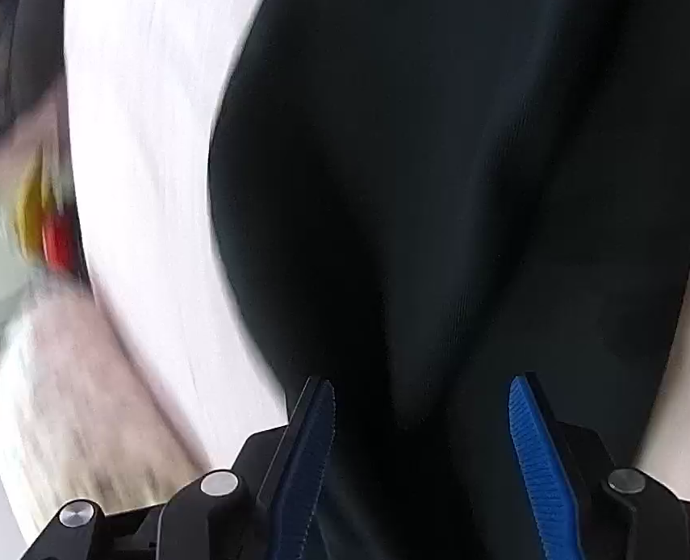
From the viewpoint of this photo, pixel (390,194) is 181 mm away.
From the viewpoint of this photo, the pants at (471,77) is 136 mm away.
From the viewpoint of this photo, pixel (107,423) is 701 mm away.
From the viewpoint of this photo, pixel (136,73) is 435 mm away.
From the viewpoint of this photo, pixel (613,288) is 117 mm away.
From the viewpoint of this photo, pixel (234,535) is 73 mm away.
